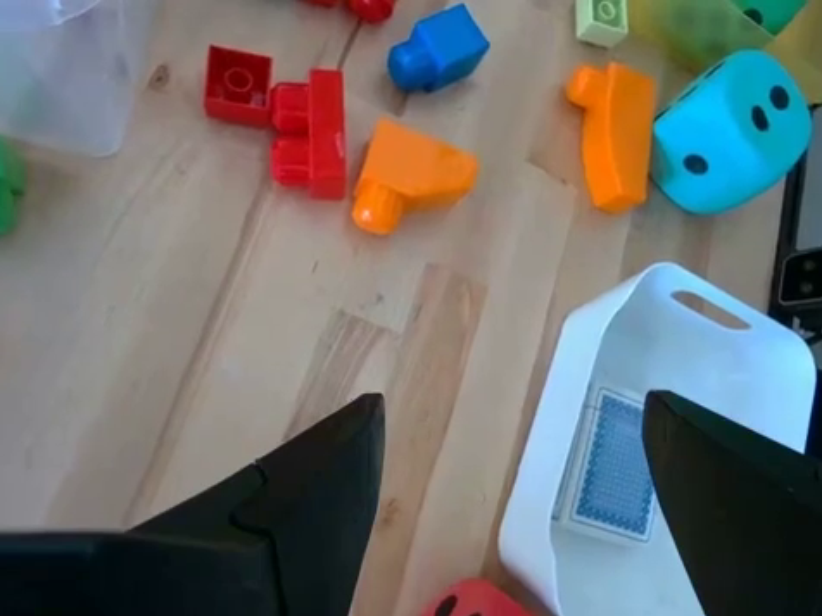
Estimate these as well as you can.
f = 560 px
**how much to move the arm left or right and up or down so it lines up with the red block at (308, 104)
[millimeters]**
96 millimetres left and 60 millimetres up.

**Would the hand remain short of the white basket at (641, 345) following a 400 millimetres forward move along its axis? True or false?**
False.

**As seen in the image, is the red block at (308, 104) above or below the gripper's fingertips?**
Above.

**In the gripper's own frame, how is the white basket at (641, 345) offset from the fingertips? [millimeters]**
105 millimetres right, 90 millimetres down and 247 millimetres forward.

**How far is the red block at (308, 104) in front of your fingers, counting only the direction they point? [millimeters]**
Approximately 222 millimetres.

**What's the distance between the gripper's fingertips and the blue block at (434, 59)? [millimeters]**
Approximately 281 millimetres.

